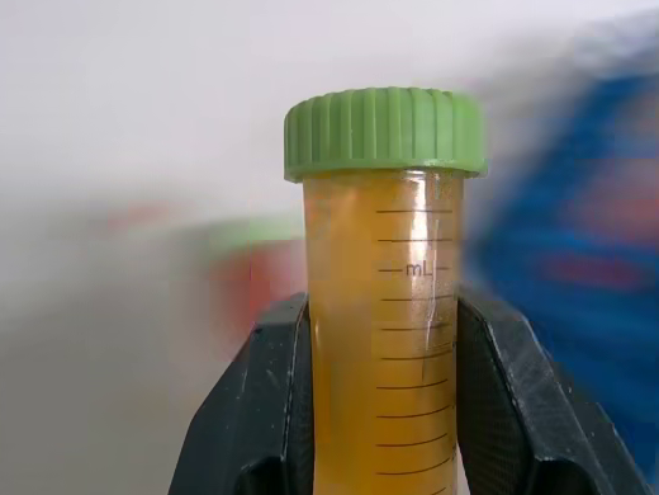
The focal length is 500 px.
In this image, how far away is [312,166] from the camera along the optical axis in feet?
0.258

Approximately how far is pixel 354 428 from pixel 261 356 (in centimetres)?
2.1

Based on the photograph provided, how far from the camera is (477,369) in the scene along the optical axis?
74 mm

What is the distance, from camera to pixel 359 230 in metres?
0.079

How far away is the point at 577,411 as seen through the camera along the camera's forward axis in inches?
2.41

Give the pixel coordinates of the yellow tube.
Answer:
(384, 376)

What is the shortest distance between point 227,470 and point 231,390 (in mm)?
12

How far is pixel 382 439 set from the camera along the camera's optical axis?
0.081m

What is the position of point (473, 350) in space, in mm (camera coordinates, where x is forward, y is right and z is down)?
(77, 22, 16)

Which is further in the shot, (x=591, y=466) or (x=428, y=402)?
(x=428, y=402)

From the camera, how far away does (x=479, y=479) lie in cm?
7.3

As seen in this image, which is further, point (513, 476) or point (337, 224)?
point (337, 224)

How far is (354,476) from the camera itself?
0.272 ft

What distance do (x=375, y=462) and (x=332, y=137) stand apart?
0.173 ft

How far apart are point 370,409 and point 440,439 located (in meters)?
0.014

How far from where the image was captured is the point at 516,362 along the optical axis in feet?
0.224

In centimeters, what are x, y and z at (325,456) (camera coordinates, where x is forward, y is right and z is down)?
(8.5, -0.1, 3.6)
